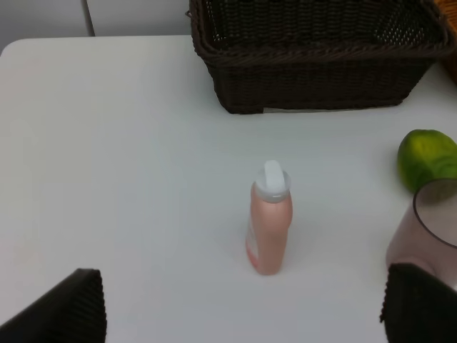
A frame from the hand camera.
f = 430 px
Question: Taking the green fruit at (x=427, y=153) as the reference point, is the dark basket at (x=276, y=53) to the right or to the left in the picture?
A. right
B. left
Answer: B. left

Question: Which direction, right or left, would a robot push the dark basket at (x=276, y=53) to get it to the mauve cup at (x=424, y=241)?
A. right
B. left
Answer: A. right

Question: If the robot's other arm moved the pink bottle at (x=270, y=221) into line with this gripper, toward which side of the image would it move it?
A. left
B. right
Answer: A. left

